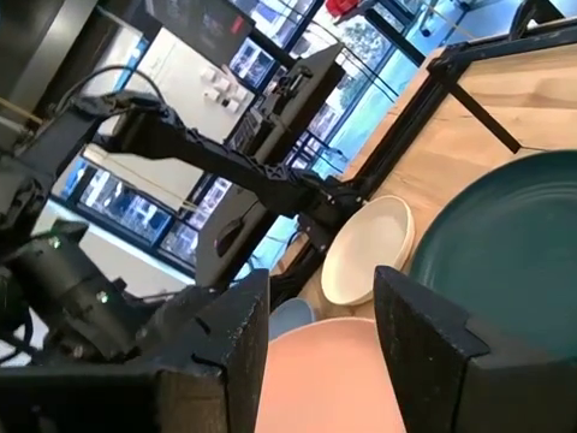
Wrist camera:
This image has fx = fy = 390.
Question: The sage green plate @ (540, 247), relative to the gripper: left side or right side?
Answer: The answer is right.

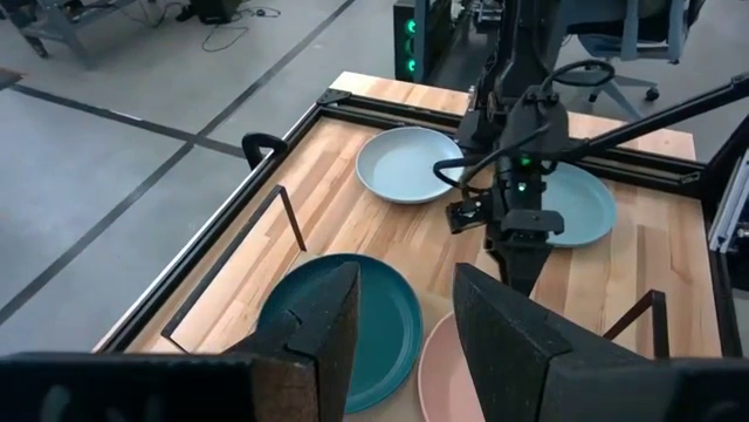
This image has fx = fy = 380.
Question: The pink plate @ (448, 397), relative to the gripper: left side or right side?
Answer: The answer is right.

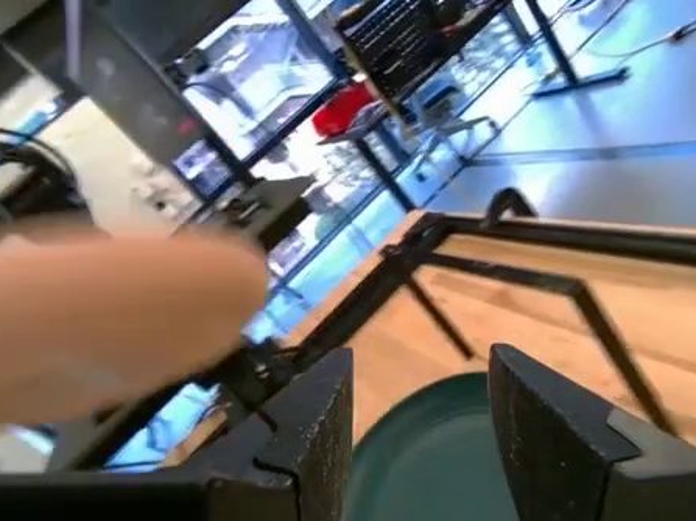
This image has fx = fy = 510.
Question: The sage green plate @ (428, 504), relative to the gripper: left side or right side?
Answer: The answer is right.

